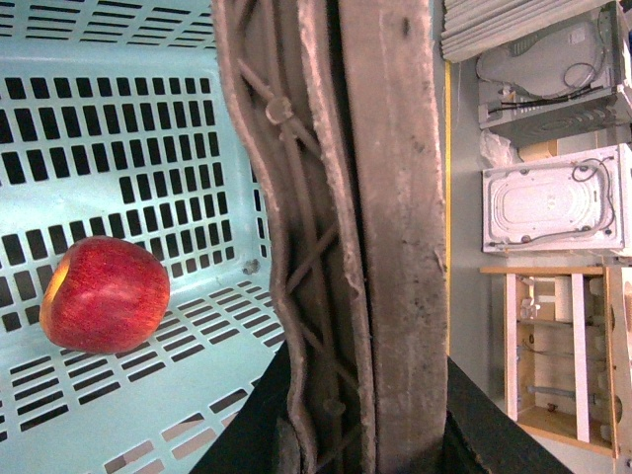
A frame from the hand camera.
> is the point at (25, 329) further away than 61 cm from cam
No
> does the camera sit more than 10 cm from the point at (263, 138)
No
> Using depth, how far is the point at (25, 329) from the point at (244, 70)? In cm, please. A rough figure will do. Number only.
30
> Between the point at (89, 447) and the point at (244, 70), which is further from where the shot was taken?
point at (89, 447)
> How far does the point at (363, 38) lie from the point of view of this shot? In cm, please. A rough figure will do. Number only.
7
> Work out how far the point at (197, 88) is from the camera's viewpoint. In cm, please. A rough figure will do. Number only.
33
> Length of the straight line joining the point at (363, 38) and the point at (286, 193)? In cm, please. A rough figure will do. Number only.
3
